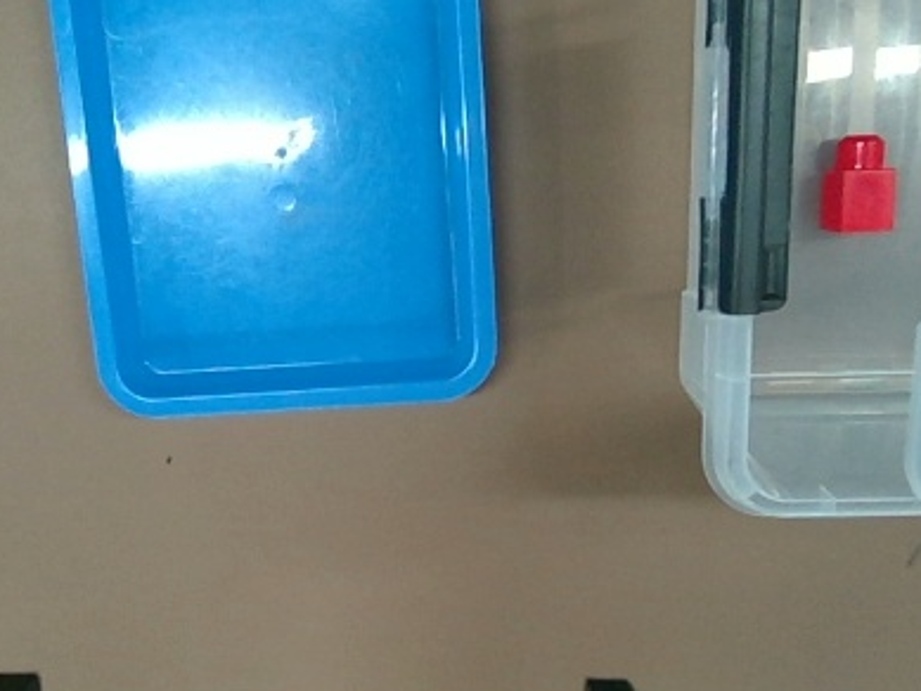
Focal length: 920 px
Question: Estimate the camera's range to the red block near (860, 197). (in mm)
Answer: The camera is 543 millimeters from the red block near (860, 197).

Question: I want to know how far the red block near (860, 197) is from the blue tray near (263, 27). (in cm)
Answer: Just about 38.0 centimeters.

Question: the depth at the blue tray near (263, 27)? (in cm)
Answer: 58.3 centimeters from the camera.

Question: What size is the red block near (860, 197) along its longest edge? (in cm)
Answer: Roughly 5.8 centimeters.

